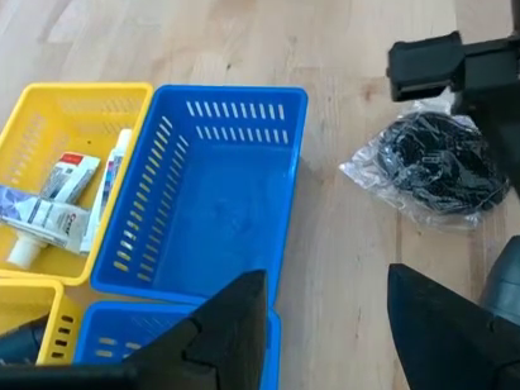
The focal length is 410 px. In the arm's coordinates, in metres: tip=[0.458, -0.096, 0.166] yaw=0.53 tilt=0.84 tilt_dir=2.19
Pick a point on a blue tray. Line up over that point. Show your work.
Blue tray: at (198, 227)
Spot straight below the gripper: (331, 361)
Gap right in the picture ≈ -0.093 m
Gap up in the picture ≈ 0.094 m
Picture right, in the arm's axes = (cos(yaw), sin(yaw)) = (cos(0.53), sin(0.53)) = (0.863, 0.506)
Picture up, in the arm's axes = (-sin(yaw), cos(yaw)) = (-0.506, 0.863)
Move = gap right · picture right + gap up · picture up = -0.093 · (0.863, 0.506) + 0.094 · (-0.506, 0.863) = (-0.128, 0.034) m
Target = tip + move = (0.458, -0.096) + (-0.128, 0.034) = (0.330, -0.062) m
Length of the move = √((-0.128)² + 0.034²) = 0.132 m
Lined up before moving (within 0.02 m)? 0.132 ≥ 0.02, so no
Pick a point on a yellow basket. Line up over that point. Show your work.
Yellow basket: at (71, 118)
Spot straight below the gripper: (331, 361)
Gap right in the picture ≈ -0.205 m
Gap up in the picture ≈ 0.190 m
Picture right, in the arm's axes = (cos(yaw), sin(yaw)) = (cos(0.53), sin(0.53)) = (0.863, 0.506)
Picture up, in the arm's axes = (-sin(yaw), cos(yaw)) = (-0.506, 0.863)
Move = gap right · picture right + gap up · picture up = -0.205 · (0.863, 0.506) + 0.190 · (-0.506, 0.863) = (-0.273, 0.060) m
Target = tip + move = (0.458, -0.096) + (-0.273, 0.060) = (0.185, -0.036) m
Length of the move = √((-0.273)² + 0.060²) = 0.280 m
Lined up before moving (within 0.02 m)? 0.280 ≥ 0.02, so no
